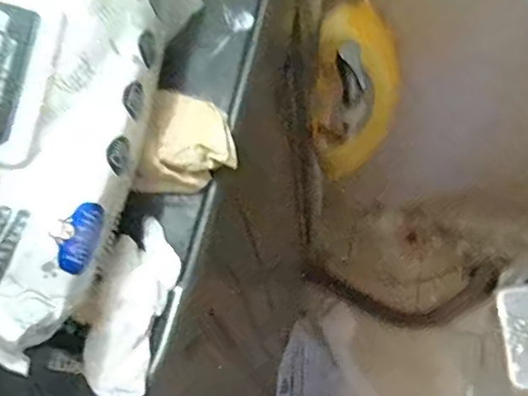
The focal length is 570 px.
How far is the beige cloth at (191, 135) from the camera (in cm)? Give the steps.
Edges: (139, 162), (238, 162)
True size: about 6.7 cm
Size in the image = 238 - 139 = 99 px
Distance from the camera = focal length * true size / size in the image = 570 * 6.7 / 99 = 38.6 cm
